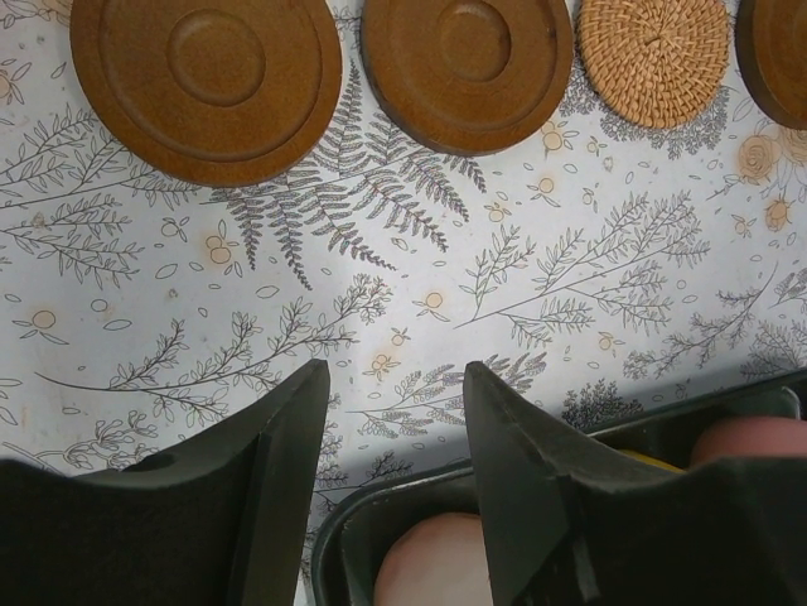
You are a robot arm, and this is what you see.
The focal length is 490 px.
The distance separating the bare woven coaster at (653, 53) from the fingertips is 9.6 inches.
The sideways correction needed to align the end effector with the brown wooden coaster at (772, 25) is 8.5 inches right.
Counting only the direction the gripper points, the brown wooden coaster at (772, 25) is ahead of the jaw tips by 8.9 inches.
